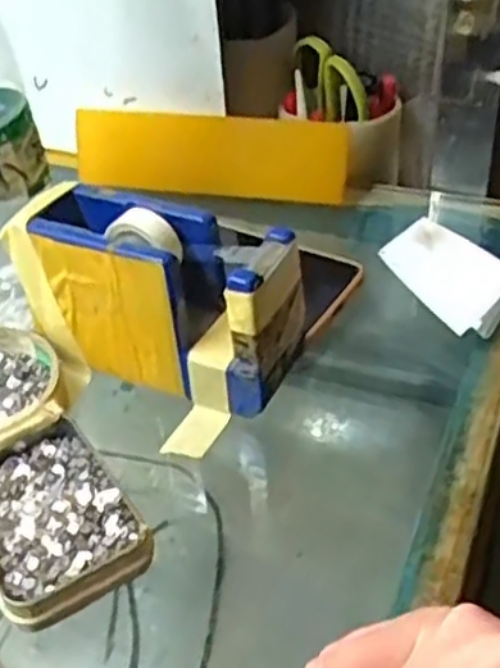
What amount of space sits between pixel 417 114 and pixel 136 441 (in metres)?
0.30

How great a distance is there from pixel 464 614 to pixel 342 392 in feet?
1.30

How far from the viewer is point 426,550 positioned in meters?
0.33

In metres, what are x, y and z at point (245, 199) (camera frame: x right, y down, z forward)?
(-0.003, -0.089, 0.545)

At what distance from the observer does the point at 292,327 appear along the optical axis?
375mm

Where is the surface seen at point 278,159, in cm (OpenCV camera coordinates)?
(1.9, -11.2, 53.3)

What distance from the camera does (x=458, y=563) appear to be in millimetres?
318

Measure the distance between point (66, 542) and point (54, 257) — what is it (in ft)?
0.43

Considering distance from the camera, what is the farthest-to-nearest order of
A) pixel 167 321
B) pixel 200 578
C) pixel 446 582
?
pixel 200 578 → pixel 167 321 → pixel 446 582

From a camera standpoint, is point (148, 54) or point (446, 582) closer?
point (446, 582)

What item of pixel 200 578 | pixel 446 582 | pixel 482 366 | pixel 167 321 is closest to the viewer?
pixel 446 582

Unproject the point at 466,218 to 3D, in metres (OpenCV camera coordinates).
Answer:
(0.136, -0.072, 0.517)

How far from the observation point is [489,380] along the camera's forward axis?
0.40 meters

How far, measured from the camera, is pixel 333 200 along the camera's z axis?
53.2cm

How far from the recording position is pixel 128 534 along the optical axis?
1.065 feet

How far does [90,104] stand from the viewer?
58.5 centimetres

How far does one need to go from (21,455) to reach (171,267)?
0.361 feet

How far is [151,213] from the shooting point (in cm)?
37.4

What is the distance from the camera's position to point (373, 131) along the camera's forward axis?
54.6 cm

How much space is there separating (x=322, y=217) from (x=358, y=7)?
15.7cm

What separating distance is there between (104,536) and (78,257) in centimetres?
12.6

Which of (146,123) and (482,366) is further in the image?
(146,123)

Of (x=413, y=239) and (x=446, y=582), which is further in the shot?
(x=413, y=239)
